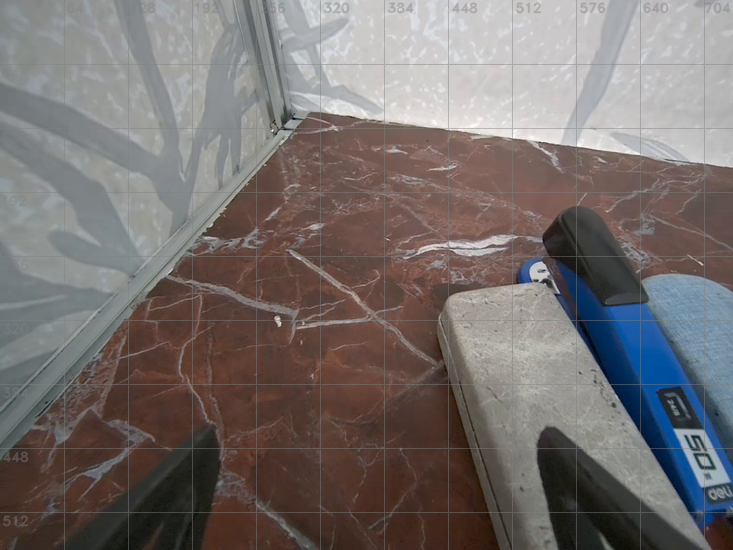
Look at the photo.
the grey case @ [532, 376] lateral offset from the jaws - right by 0.07 meters
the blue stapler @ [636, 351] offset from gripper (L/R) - right by 0.12 meters
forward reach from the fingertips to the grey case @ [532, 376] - 0.05 meters
